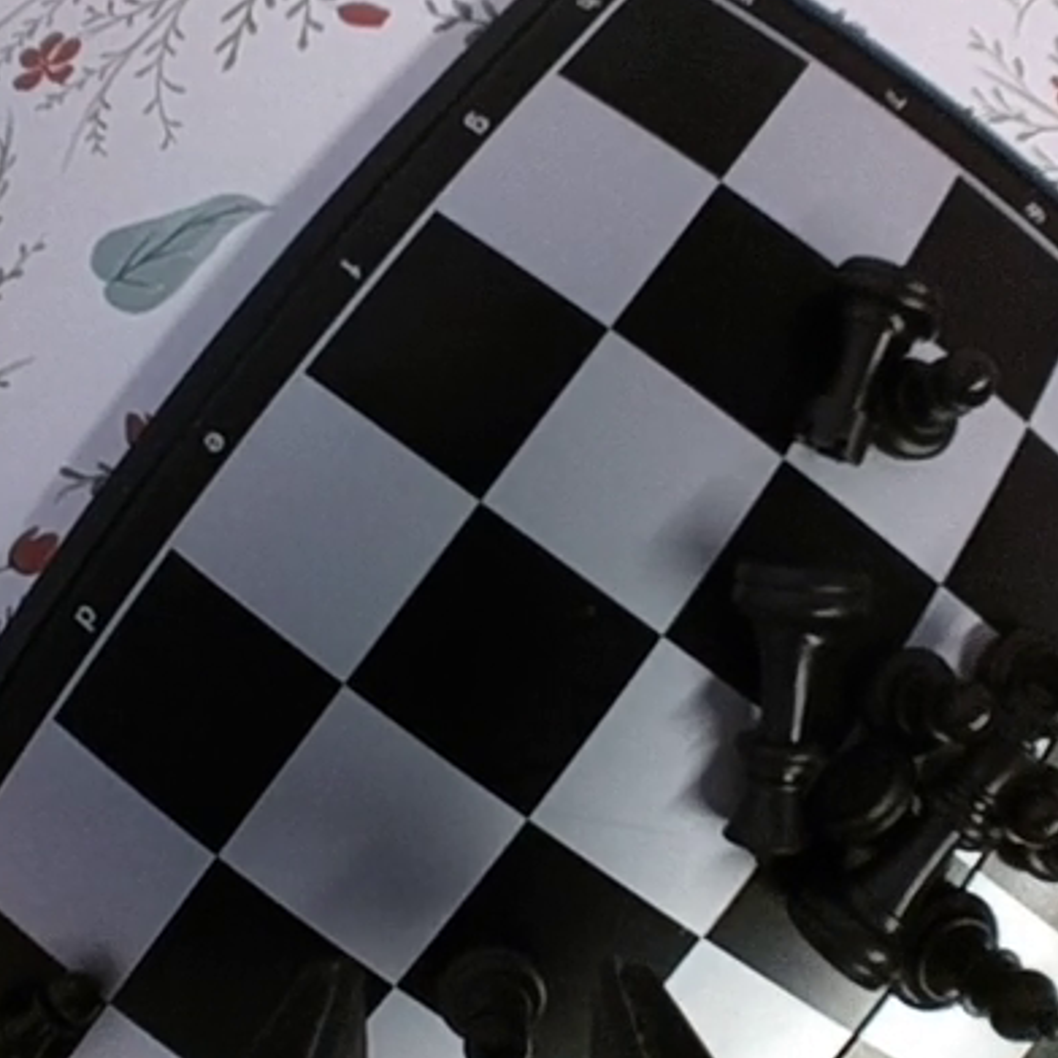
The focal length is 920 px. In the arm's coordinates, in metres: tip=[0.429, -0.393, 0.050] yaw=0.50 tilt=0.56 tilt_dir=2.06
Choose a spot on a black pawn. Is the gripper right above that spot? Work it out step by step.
Black pawn: pixel (493, 991)
Where the gripper would land: (478, 925)
Offset right in the picture ≈ 0.002 m
Offset up in the picture ≈ -0.008 m
Picture right, in the arm's axes = (cos(yaw), sin(yaw)) = (cos(0.50), sin(0.50)) = (0.878, 0.479)
Picture up, in the arm's axes = (-sin(yaw), cos(yaw)) = (-0.479, 0.878)
Move = offset right * picture right + offset up * picture up = 0.002 * (0.878, 0.479) + (-0.008) * (-0.479, 0.878) = (0.006, -0.006) m
Target = tip + move = (0.429, -0.393) + (0.006, -0.006) = (0.435, -0.399) m
Distance to move = sqrt(0.006^2 + (-0.006)^2) = 0.008 m
Lined up (within 0.02 m)? 0.008 < 0.02, so yes
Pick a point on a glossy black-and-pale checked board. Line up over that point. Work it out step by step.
Glossy black-and-pale checked board: pixel (380, 675)
Where the gripper would land: (478, 925)
Offset right in the picture ≈ -0.014 m
Offset up in the picture ≈ 0.036 m
Picture right, in the arm's axes = (cos(yaw), sin(yaw)) = (cos(0.50), sin(0.50)) = (0.878, 0.479)
Picture up, in the arm's axes = (-sin(yaw), cos(yaw)) = (-0.479, 0.878)
Move = offset right * picture right + offset up * picture up = -0.014 * (0.878, 0.479) + 0.036 * (-0.479, 0.878) = (-0.030, 0.025) m
Target = tip + move = (0.429, -0.393) + (-0.030, 0.025) = (0.399, -0.368) m
Distance to move = sqrt((-0.030)^2 + 0.025^2) = 0.039 m
Lined up to begin with (within 0.02 m)? 0.039 >= 0.02, so no
